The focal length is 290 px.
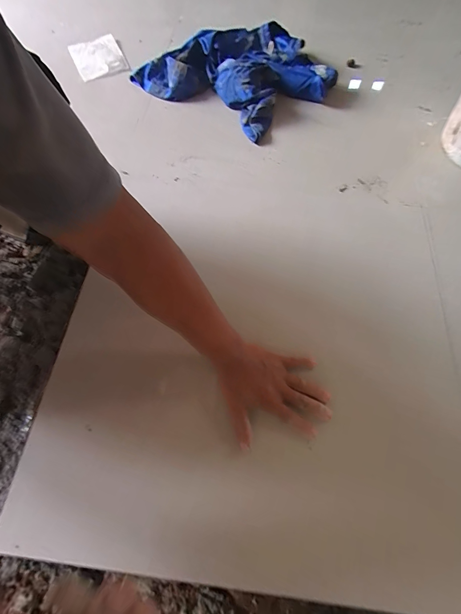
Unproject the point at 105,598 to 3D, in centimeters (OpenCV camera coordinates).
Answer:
(-11.4, 26.7, 26.8)

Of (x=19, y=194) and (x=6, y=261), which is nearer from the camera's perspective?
(x=19, y=194)

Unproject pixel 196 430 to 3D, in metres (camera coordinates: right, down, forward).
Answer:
(-0.047, 0.169, 0.399)

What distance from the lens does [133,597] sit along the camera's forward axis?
274 millimetres

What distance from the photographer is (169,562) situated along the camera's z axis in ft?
1.136

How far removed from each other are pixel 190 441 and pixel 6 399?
289 millimetres

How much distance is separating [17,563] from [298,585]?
0.342 metres

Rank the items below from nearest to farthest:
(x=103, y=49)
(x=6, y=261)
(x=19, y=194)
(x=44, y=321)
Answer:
1. (x=19, y=194)
2. (x=44, y=321)
3. (x=6, y=261)
4. (x=103, y=49)

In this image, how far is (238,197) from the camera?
591 millimetres

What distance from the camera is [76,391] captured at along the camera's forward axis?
16.18 inches

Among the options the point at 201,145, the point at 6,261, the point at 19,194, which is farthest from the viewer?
the point at 201,145

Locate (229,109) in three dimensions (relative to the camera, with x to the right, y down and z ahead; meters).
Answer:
(-0.003, -0.456, 0.676)

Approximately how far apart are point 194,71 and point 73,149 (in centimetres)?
65.9

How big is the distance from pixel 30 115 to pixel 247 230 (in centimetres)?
43.2

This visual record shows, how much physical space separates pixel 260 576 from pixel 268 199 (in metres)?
0.584

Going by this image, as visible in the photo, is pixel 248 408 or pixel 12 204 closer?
pixel 12 204

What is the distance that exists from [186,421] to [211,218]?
0.384 m

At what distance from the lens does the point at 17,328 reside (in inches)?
19.41

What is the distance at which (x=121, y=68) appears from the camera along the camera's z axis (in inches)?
29.09

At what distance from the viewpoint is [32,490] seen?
379 millimetres

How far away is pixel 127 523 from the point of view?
0.366 metres

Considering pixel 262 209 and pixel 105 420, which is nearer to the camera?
pixel 105 420

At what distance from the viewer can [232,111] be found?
2.207ft
